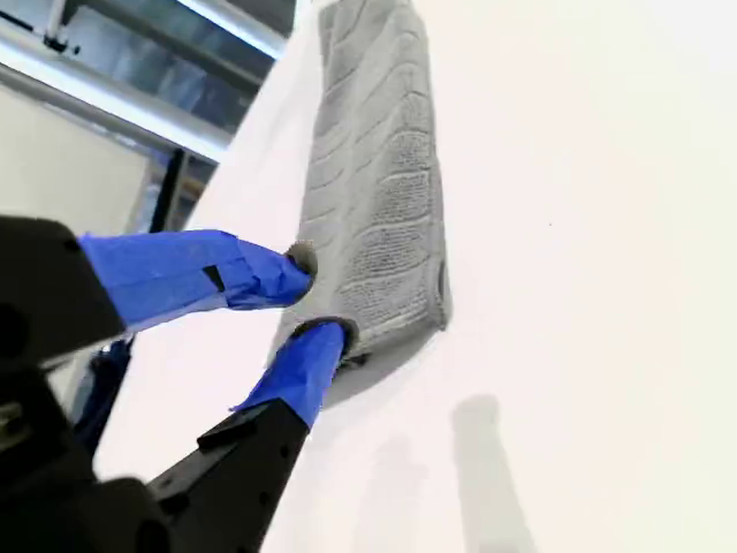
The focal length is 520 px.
Measured from the camera, the spot at pixel column 547, row 151 is 7.3 in away.
Going straight from the spot at pixel column 430, row 350 to the spot at pixel column 487, row 512 covers 2.1 in.
The spot at pixel column 603, row 423 has a depth from the camera of 5.6 in.
The spot at pixel column 652, row 93 lies at roughly 6.7 in from the camera.
In camera coordinates, the spot at pixel column 487, row 512 has a depth of 6.1 in.
A string stretched from the spot at pixel column 547, row 151 to the spot at pixel column 652, row 93 would measure 1.4 in.
The camera is separated from the spot at pixel column 419, row 509 by 6.5 in.
The distance from the camera to the spot at pixel column 430, row 350 comes out to 7.2 in.
